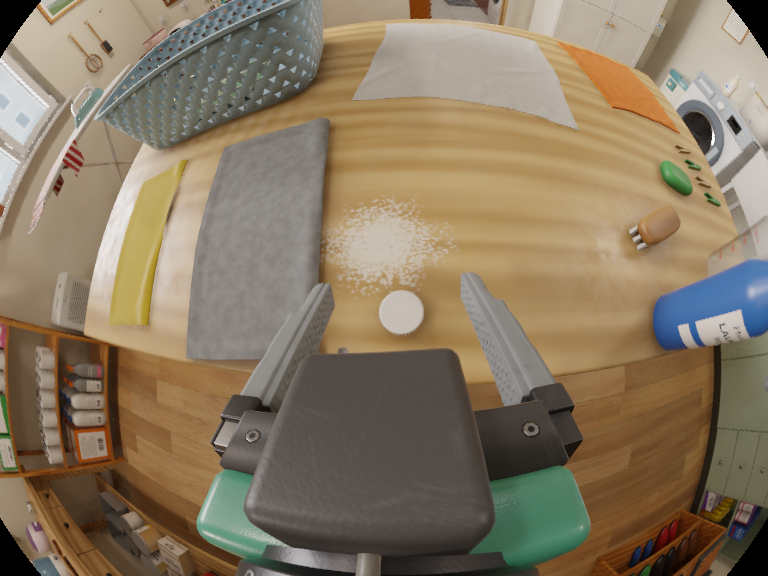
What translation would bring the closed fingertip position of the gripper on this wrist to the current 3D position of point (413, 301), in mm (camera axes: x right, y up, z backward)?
(17, -10, -59)

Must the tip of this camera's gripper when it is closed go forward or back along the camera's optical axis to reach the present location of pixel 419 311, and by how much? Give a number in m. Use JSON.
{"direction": "forward", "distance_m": 0.057}

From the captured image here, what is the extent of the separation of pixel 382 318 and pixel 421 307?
0.034 m

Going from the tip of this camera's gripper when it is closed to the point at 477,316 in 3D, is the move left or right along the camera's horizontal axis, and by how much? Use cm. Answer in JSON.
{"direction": "right", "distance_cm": 3.8}

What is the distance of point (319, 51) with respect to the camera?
348mm

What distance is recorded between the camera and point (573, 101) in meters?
0.299

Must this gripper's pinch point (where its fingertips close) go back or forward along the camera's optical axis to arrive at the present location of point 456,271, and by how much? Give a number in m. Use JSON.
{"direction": "forward", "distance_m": 0.079}

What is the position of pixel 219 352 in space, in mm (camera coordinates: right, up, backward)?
(-171, -67, -239)

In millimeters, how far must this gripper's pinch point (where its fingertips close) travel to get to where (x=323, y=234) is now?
136

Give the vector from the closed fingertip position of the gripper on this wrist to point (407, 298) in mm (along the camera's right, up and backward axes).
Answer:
(12, -8, -61)

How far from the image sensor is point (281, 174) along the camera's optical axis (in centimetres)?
28.9

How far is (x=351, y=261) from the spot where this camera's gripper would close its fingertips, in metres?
0.103

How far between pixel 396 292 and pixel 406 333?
3.6cm

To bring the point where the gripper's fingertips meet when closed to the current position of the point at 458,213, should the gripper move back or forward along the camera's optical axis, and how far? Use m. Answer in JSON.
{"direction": "forward", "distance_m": 0.094}

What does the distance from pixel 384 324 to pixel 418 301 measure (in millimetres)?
35

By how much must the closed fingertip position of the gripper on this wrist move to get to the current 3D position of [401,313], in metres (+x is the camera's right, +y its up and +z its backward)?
(0.007, -0.020, -0.058)

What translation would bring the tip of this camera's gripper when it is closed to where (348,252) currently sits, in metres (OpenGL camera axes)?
(-0.043, 0.036, -0.094)

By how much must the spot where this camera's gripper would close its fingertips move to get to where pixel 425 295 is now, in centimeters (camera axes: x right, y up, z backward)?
(3.0, -0.6, -7.6)

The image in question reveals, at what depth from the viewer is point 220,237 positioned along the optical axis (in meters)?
0.277

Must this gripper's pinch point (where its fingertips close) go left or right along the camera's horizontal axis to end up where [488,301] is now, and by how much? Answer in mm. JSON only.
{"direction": "right", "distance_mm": 43}
